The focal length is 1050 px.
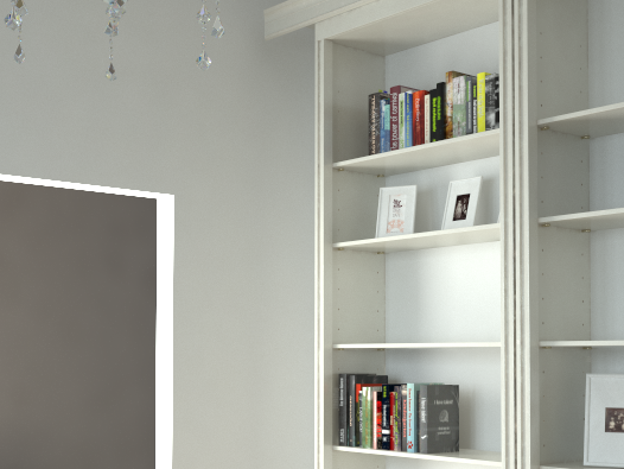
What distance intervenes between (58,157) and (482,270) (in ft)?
5.53

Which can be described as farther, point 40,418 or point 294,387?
point 40,418

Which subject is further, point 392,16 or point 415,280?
point 415,280

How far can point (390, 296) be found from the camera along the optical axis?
4.50 m

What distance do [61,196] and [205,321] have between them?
1795mm

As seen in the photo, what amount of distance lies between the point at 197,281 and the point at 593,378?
163 cm

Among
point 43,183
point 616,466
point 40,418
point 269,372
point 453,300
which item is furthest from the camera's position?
point 40,418

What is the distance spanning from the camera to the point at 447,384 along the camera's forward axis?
13.9ft

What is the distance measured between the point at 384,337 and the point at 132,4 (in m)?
1.72

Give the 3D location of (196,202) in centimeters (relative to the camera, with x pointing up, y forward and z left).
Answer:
(13, 439, 48)

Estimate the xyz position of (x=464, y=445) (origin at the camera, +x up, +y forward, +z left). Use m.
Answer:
(-0.83, 4.15, -0.59)

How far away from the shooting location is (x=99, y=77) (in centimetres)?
412

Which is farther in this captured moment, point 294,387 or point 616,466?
point 294,387

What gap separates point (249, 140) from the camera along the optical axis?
4615mm

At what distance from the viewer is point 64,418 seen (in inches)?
222

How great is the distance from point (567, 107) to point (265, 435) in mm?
1835

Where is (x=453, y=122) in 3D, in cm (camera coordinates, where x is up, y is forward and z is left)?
(41, 407, -52)

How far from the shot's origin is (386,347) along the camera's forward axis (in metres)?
4.05

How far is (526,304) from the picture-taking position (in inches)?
139

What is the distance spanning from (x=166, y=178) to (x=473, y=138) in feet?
4.10

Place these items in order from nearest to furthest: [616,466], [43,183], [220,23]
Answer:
[220,23]
[616,466]
[43,183]

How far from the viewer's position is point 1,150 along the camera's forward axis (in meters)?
3.80

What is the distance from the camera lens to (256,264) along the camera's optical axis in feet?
15.0
